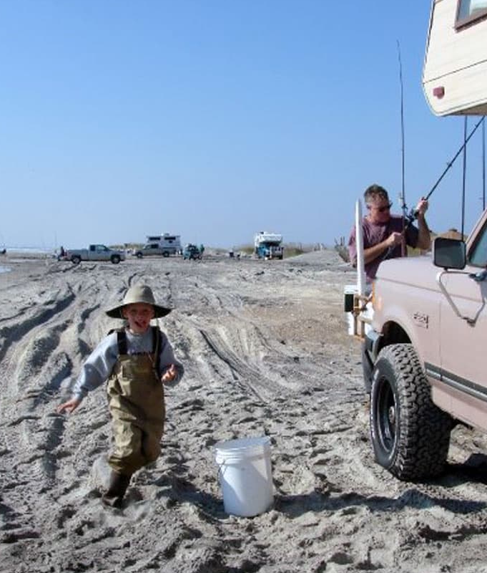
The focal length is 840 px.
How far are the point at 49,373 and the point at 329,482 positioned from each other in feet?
20.9

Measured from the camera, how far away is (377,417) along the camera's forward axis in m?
6.26

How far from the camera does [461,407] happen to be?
4951mm

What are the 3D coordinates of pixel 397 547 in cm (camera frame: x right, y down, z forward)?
(81, 136, 438)

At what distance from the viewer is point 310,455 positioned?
6544 mm

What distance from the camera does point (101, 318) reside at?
1829cm

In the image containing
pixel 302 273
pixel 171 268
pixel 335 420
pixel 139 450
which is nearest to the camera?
pixel 139 450

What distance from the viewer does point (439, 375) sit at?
5.22m

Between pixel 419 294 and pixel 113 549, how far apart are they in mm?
2543

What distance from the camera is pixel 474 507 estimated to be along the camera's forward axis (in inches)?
198

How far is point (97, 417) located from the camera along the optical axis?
8.20 meters

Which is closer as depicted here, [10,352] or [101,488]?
[101,488]

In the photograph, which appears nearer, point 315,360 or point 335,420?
point 335,420

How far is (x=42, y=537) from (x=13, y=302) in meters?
19.6

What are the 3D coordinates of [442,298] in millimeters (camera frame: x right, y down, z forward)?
(1232, 73, 5173)

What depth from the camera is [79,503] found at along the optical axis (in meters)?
5.62

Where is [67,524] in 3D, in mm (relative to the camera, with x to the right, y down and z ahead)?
(-1089, 1472, 5197)

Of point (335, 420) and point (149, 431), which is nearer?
point (149, 431)

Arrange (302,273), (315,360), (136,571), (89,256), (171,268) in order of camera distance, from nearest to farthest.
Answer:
(136,571) → (315,360) → (302,273) → (171,268) → (89,256)

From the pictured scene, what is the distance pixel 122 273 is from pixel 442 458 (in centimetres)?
3711

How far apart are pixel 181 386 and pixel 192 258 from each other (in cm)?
6156

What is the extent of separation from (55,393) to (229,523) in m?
5.28

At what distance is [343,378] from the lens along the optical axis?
10.7 m
